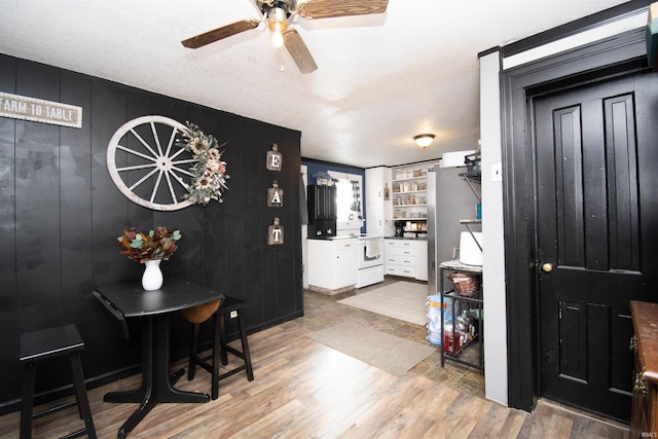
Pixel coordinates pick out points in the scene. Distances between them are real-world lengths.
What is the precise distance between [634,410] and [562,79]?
5.63 ft

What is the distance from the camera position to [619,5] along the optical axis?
5.24ft

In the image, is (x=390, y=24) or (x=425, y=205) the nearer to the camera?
(x=390, y=24)

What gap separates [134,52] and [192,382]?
2.41 metres

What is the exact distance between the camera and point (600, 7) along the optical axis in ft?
5.32

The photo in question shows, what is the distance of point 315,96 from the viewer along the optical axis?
109 inches

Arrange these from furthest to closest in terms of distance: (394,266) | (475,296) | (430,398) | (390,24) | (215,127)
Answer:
(394,266)
(215,127)
(475,296)
(430,398)
(390,24)

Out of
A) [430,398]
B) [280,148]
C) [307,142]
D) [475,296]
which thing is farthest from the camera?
[307,142]

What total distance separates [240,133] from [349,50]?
162 centimetres

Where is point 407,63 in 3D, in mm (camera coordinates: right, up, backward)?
(567, 1127, -2188)

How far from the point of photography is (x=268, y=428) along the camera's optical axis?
181cm

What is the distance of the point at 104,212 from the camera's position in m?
2.36

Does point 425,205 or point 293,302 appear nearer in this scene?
point 293,302

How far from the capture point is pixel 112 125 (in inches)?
95.0

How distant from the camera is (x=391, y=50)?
79.6 inches

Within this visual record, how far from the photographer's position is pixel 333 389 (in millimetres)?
2213

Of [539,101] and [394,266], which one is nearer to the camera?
[539,101]

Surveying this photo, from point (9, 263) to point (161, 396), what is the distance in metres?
1.33

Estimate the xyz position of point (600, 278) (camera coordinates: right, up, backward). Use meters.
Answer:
(1.63, -0.35, -1.82)

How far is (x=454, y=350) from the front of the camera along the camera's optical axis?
259cm

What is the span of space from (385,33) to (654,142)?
1.60 metres

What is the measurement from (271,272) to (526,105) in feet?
9.27

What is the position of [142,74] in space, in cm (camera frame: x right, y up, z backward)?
(-142, 110, -230)
